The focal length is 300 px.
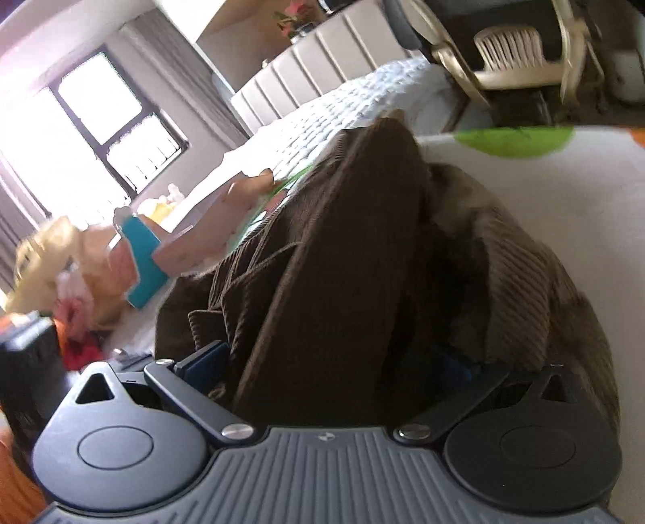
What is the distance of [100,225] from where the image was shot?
2.112 ft

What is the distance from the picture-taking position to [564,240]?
13.3 cm

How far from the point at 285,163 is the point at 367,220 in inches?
23.32

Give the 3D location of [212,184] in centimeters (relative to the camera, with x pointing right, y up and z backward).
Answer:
(-49.8, 39.2, -120.4)

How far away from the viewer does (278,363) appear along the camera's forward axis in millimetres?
97

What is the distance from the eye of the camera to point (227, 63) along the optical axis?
165.2 cm

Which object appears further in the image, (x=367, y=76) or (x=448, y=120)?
(x=367, y=76)

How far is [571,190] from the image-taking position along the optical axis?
0.14m

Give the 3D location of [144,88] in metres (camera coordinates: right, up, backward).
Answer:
(-1.654, 1.688, -1.975)

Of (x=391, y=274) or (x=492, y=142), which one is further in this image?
(x=492, y=142)

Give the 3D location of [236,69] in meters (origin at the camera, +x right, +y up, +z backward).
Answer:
(-0.643, 1.444, -1.693)

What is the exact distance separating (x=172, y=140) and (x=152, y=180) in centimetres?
42.1

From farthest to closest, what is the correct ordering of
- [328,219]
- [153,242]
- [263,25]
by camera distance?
[263,25], [153,242], [328,219]

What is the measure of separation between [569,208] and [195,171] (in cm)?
283.4

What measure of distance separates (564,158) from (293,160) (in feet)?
1.86

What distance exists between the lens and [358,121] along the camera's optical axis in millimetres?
567

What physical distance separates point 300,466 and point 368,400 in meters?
0.06

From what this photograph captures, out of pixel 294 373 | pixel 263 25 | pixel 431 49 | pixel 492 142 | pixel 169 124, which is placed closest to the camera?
pixel 294 373

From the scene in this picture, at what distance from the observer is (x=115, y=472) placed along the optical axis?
0.04 m

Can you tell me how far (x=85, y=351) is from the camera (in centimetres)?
53.7

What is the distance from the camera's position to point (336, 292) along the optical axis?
11.5 cm

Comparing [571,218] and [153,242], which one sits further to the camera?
[153,242]

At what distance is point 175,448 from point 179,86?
299.6 cm
